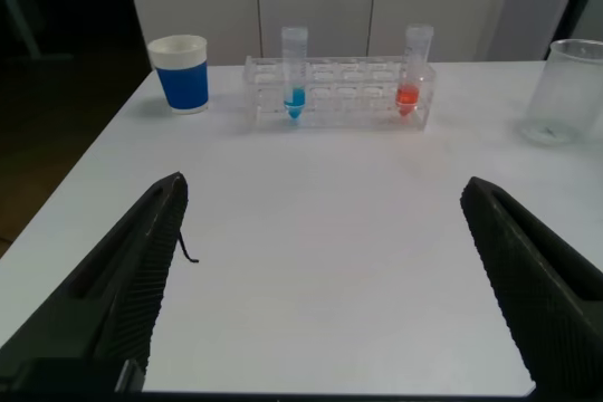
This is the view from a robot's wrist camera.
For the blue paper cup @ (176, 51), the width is 6cm.
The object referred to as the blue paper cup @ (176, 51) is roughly 11cm long.
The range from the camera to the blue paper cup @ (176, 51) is 51cm.
